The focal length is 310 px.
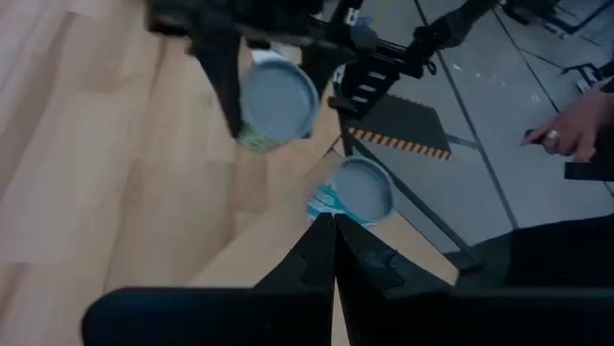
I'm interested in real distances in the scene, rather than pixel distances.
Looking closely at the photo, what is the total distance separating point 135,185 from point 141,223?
2.10 inches

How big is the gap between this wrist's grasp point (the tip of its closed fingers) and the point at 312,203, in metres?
0.185

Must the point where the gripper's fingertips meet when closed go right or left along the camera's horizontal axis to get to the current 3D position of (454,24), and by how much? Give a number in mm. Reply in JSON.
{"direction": "right", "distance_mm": 321}

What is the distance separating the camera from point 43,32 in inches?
17.79

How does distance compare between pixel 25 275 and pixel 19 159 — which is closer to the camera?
pixel 25 275

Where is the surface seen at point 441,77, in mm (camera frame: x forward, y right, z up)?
(2766, 1189, 881)

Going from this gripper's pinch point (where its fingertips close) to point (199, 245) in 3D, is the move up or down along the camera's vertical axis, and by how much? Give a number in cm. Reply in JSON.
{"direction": "down", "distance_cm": 7.0}

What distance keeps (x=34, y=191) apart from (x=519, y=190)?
2.823 m

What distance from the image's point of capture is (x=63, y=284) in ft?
1.050

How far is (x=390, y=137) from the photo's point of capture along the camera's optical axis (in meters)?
2.039

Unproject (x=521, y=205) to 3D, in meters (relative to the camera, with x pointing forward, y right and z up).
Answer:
(2.308, 1.592, -0.219)

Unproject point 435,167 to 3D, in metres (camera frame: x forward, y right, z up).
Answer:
(2.099, 0.854, 0.056)

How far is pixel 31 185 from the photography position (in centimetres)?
35.1

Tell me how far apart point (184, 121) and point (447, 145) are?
2.169 metres

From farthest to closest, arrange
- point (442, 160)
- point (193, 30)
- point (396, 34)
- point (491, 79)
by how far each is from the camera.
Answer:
point (491, 79), point (396, 34), point (442, 160), point (193, 30)

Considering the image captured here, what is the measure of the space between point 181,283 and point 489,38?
4546 mm

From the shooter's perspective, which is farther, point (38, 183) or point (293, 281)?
point (38, 183)

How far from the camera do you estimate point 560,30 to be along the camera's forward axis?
4.459 metres

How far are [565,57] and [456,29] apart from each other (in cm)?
514.1

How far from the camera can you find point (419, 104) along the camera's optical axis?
7.852 feet

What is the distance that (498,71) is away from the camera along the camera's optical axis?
340.0cm

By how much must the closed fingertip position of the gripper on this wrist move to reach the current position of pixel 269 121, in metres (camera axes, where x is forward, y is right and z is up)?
(0.138, -0.042, 0.062)

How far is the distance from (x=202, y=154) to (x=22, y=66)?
10.20 inches

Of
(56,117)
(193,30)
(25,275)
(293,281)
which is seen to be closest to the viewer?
(293,281)

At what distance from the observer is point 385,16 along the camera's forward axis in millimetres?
2879

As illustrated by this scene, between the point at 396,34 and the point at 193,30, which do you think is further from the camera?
the point at 396,34

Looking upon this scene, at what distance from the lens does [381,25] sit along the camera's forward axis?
108.77 inches
